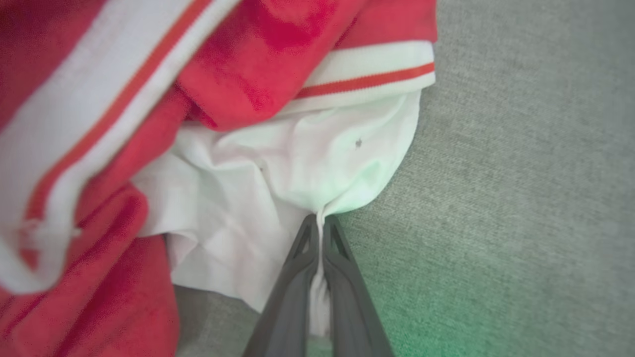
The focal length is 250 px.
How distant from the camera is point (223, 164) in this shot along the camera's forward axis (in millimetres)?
88

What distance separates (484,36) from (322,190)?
0.11m

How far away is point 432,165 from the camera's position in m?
0.10

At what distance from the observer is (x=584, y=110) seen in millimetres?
105

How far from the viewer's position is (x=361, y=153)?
0.09 metres

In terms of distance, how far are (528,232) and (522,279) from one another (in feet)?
0.06

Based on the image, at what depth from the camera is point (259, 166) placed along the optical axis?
9.0cm

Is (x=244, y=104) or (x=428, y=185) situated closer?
(x=244, y=104)

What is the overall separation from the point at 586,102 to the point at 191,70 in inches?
6.33

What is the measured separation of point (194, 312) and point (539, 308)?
0.13m

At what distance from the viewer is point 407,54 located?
0.275 feet

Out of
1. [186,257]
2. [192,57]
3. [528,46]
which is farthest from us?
[528,46]

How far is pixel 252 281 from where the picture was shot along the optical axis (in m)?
0.09

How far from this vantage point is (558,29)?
0.389 feet

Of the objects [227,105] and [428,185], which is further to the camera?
[428,185]

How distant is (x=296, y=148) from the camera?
0.09 m

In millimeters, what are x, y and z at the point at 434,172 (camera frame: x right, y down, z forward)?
(47, -2, 99)

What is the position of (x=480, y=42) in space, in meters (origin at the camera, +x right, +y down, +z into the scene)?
(0.078, -0.065, 0.116)

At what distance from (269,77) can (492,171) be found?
0.304ft

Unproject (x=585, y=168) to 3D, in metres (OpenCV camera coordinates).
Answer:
(0.111, -0.004, 0.098)

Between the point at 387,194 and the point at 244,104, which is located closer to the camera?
the point at 244,104

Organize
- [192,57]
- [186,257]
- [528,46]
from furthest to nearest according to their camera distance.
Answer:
[528,46] → [186,257] → [192,57]

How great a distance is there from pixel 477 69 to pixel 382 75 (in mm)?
61
